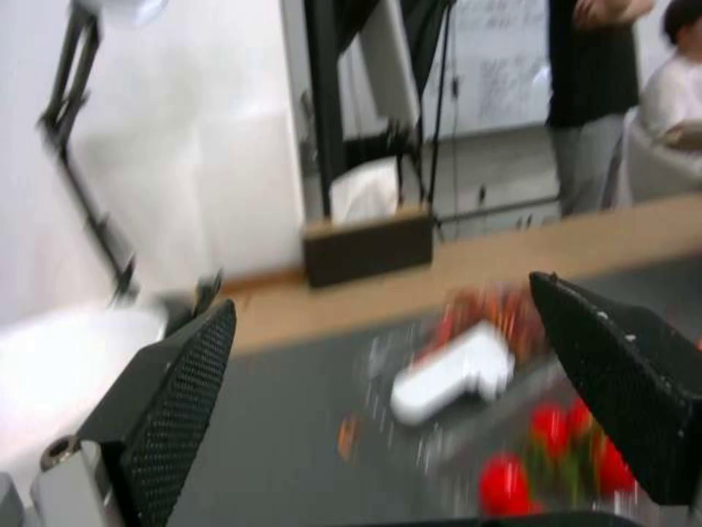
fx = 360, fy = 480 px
- Find the depth of pixel (289, 288).
- Estimated at 643 millimetres.
- Tell me how far into the scene the point at (450, 370) sits, measured from the camera.
- Close to 331 millimetres.
- Does pixel (243, 213) fall at a range of less than 300 millimetres from the camera?
- nope
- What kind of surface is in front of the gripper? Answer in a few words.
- A dark grey tabletop
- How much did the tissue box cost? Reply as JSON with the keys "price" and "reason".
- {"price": null, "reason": "The photo doesn't show what the tissue box cost."}
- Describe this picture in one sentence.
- A blurry view between two black gripper fingers shows a dark tabletop with a white object and some red items in clear packaging, with a tissue box and people in the background.
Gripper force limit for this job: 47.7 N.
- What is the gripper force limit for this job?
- The gripper force limit is 47.7 N.
